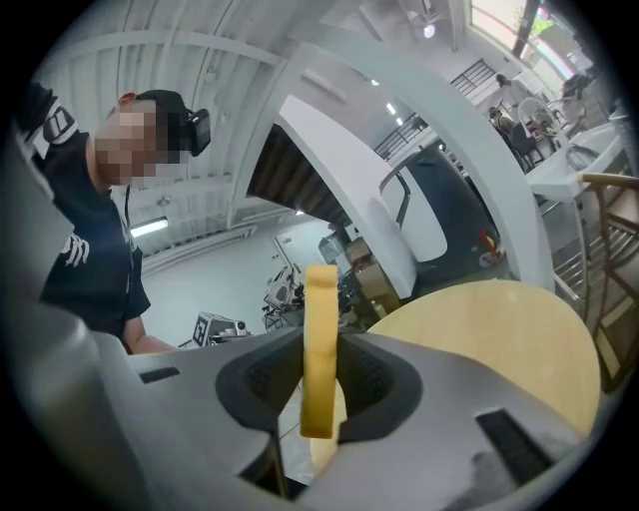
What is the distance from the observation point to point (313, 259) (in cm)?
412.0

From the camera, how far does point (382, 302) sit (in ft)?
3.884

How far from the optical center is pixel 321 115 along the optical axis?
2084mm

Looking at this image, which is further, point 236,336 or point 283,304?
point 283,304

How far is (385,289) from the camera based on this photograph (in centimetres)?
111.3

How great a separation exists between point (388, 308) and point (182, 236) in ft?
11.183

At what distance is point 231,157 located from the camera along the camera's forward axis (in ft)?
5.270

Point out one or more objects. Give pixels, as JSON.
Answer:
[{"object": "bread slice", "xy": [321, 299]}]

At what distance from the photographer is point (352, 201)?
111.9 centimetres

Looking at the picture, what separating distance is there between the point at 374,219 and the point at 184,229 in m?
3.010

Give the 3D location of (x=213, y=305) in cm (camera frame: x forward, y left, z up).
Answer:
(239.8, 201.1, -99.2)

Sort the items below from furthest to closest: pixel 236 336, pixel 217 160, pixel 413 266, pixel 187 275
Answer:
pixel 187 275 > pixel 217 160 > pixel 413 266 > pixel 236 336

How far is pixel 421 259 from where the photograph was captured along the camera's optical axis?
1121 millimetres

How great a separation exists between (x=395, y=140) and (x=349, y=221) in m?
5.032

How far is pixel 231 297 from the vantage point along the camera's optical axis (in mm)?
2644

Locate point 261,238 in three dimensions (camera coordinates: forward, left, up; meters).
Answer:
(3.536, 1.454, 0.365)

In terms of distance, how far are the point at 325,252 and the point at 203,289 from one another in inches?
95.74

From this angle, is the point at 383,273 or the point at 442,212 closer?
the point at 442,212
